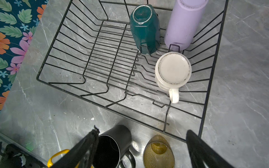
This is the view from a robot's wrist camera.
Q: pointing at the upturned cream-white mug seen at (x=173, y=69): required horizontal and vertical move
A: 7.6 cm right, then 1.2 cm up
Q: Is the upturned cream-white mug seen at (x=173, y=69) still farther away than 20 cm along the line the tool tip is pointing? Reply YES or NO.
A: NO
